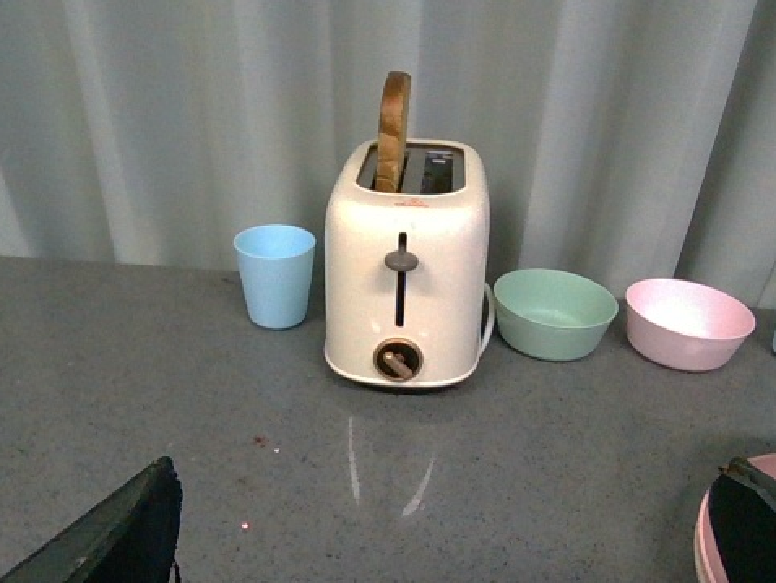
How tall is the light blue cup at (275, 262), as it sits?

3.4 in

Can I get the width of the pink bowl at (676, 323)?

4.6 in

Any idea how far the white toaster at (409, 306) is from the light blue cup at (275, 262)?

6.6 in

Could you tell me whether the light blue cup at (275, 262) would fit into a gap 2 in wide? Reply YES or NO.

NO

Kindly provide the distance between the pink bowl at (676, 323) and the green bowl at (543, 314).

5.4 in

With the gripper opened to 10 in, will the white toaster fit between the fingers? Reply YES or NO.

YES

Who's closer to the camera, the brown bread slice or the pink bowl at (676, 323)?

the brown bread slice

